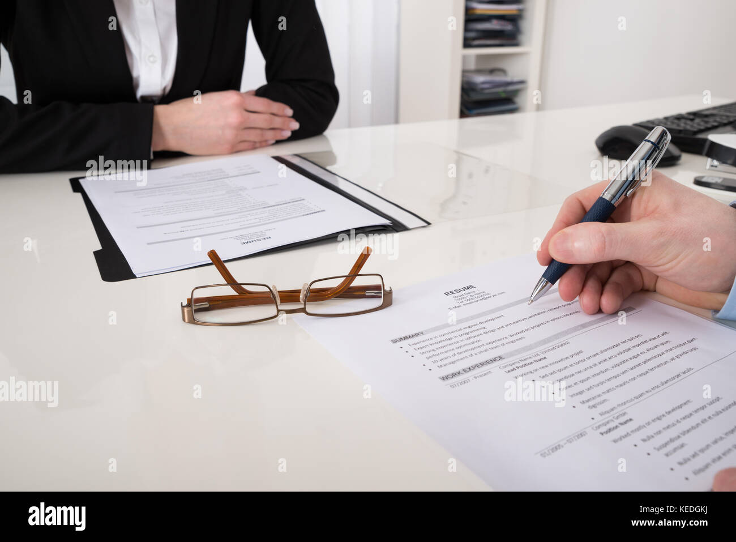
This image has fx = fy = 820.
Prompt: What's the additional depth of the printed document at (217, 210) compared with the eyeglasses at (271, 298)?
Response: Just about 15.3 cm.

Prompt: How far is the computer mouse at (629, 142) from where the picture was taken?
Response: Approximately 84.6 cm.

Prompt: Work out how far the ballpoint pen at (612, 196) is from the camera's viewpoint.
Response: About 52.1 cm from the camera.

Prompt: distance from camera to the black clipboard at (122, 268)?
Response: The black clipboard at (122, 268) sits about 57.0 cm away.

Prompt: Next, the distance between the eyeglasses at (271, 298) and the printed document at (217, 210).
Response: I get 17.8 cm.

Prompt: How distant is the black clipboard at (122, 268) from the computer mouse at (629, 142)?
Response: Around 53.6 cm, point to point.

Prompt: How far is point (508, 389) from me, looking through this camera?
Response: Depth: 43.8 cm.

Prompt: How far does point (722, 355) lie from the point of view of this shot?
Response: Roughly 46.6 cm.

